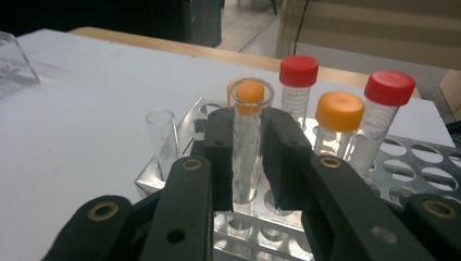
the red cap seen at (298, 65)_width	2.0 centimeters.
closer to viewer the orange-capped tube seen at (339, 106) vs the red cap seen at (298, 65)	The orange-capped tube.
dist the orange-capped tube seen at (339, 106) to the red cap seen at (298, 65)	3.4 centimeters.
